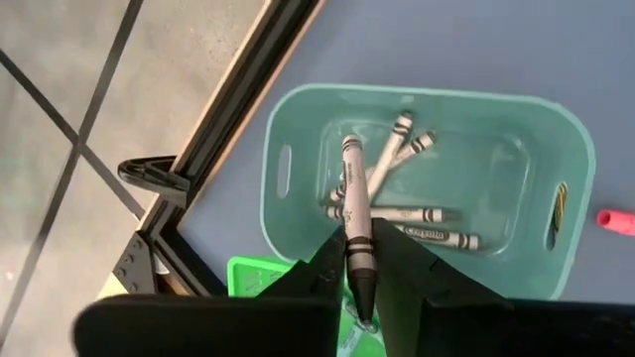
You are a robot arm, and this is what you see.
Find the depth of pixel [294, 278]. 6.6 centimetres
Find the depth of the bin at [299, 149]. 21.0 centimetres
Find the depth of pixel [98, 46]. 144.4 centimetres
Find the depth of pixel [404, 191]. 21.4 centimetres
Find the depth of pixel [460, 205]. 20.2 centimetres
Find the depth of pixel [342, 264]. 7.5 centimetres
